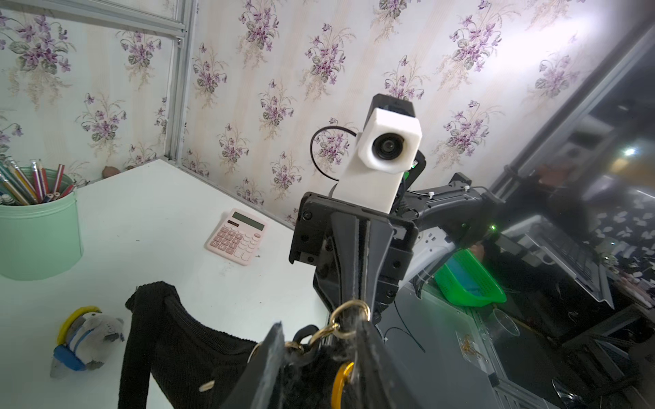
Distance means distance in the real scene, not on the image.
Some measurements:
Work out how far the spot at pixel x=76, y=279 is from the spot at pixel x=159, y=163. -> Roughly 0.435 meters.
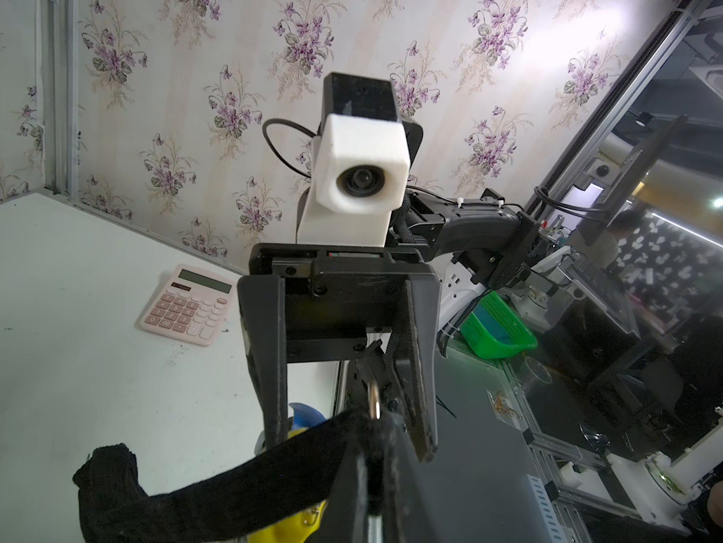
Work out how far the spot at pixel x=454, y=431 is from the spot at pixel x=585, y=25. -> Roughly 0.820 meters.
